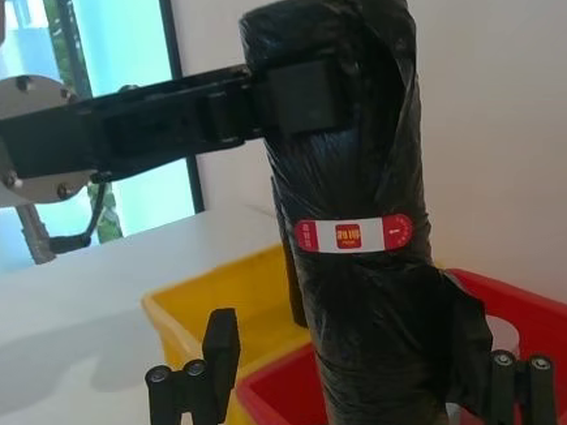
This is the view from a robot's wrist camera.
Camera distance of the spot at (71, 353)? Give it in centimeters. 55.7
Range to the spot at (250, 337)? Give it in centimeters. 53.3
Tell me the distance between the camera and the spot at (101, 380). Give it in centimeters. 50.7
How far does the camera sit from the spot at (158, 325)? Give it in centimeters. 46.4
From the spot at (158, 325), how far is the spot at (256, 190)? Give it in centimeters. 46.5
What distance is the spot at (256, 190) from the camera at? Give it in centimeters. 90.4
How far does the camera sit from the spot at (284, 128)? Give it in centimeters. 15.2
